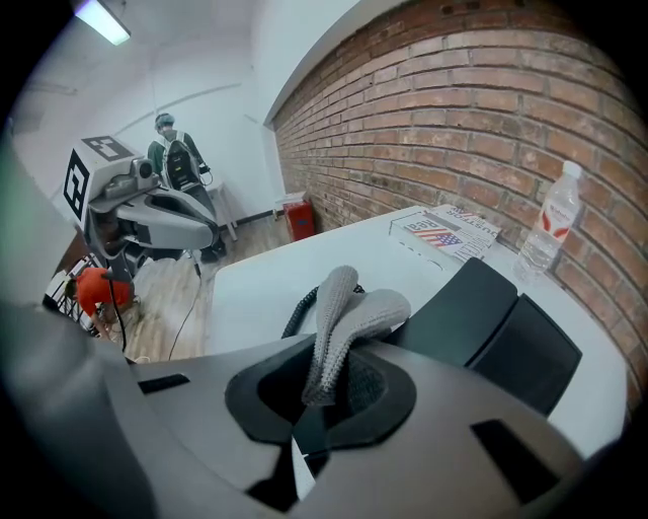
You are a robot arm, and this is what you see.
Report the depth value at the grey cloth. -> 9.8 cm.
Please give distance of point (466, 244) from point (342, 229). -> 25.3 cm.
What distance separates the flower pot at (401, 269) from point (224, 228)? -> There isn't a flower pot in this view.
